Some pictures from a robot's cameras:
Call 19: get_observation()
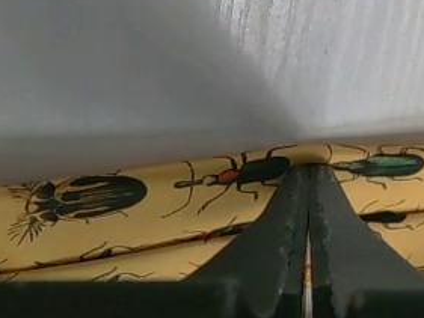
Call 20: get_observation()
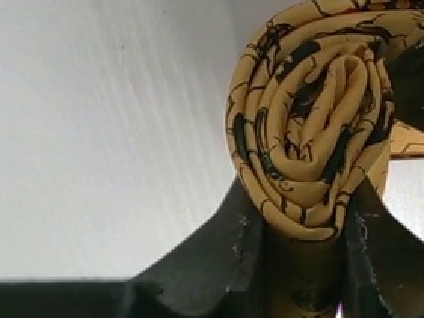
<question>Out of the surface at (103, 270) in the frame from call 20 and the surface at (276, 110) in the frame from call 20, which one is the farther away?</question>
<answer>The surface at (103, 270) in the frame from call 20 is deeper.</answer>
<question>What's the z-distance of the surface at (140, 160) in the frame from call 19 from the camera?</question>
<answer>The surface at (140, 160) in the frame from call 19 sits about 5.1 inches away.</answer>
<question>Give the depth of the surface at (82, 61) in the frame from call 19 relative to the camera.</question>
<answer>I'd say 4.4 inches.</answer>
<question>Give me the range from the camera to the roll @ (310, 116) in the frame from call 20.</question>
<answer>4.3 inches.</answer>
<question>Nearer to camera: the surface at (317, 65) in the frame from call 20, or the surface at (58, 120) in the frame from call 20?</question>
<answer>The surface at (317, 65) in the frame from call 20 is the nearer one.</answer>
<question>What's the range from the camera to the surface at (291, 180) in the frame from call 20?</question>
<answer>About 4.2 inches from the camera.</answer>
